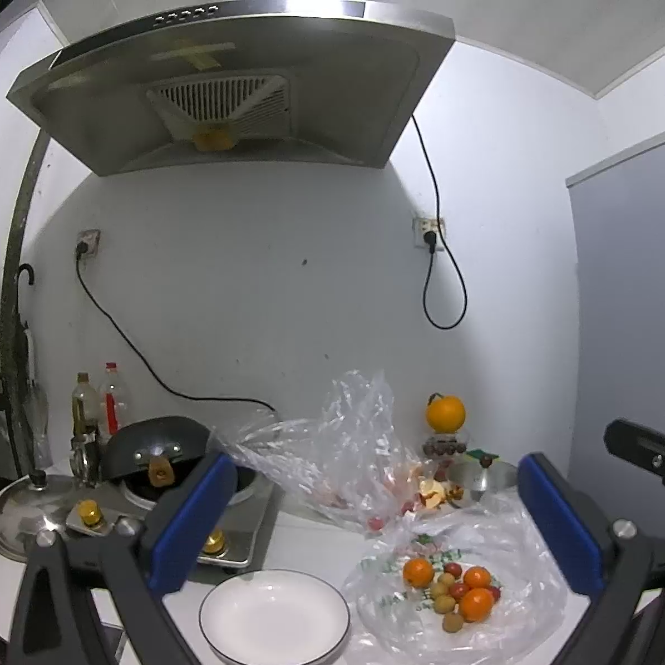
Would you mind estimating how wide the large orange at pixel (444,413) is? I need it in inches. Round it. 4 inches
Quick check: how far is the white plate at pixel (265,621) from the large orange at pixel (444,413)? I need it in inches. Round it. 23 inches
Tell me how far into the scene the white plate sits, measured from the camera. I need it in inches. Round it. 12 inches
